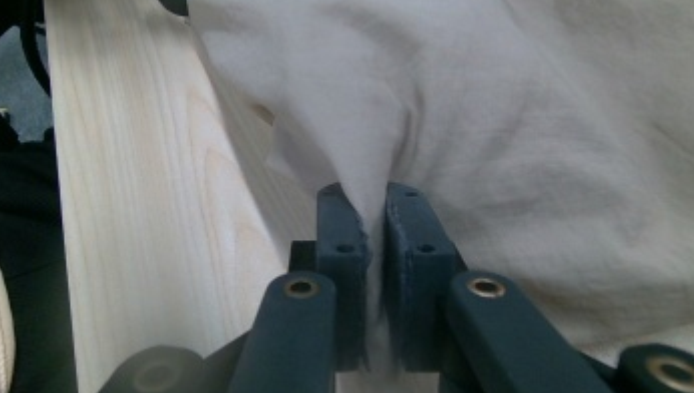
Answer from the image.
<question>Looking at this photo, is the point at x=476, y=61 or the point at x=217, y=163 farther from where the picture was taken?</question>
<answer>The point at x=217, y=163.</answer>
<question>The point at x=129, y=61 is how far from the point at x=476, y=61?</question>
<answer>0.191 meters.</answer>
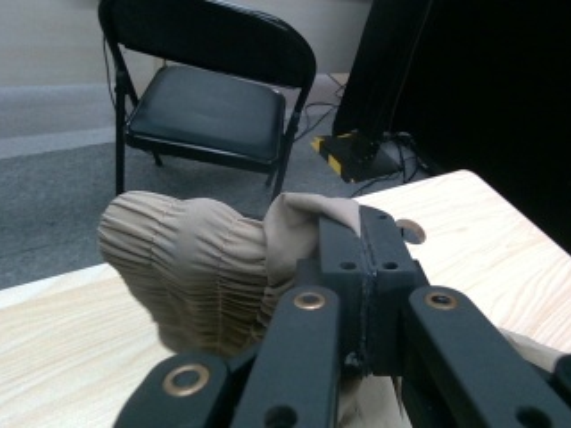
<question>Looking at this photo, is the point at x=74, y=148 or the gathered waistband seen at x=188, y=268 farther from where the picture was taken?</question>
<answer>The point at x=74, y=148.</answer>
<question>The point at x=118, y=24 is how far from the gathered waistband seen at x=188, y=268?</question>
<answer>0.872 meters.</answer>
